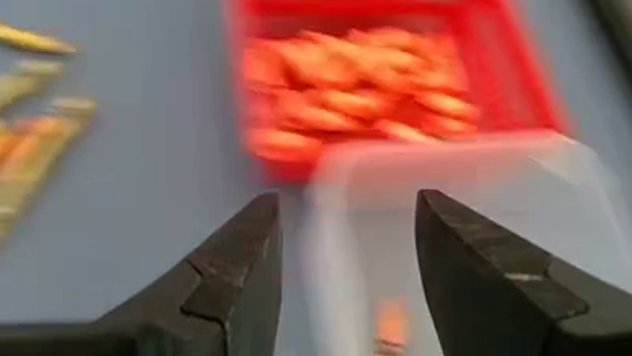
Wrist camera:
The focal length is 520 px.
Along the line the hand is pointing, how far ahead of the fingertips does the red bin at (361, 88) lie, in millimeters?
194 millimeters from the fingertips.
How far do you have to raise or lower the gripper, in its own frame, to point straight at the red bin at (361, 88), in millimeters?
The gripper should go 24 millimeters down.
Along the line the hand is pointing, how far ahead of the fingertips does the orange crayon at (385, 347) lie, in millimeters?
90 millimeters from the fingertips.
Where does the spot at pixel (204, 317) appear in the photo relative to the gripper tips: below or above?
The spot at pixel (204, 317) appears below the gripper tips in the photo.
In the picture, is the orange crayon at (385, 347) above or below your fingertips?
The orange crayon at (385, 347) appears below the fingertips in the picture.
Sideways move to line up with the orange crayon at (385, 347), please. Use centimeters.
Something like 2.8 centimeters to the right.
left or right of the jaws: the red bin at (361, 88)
Right.
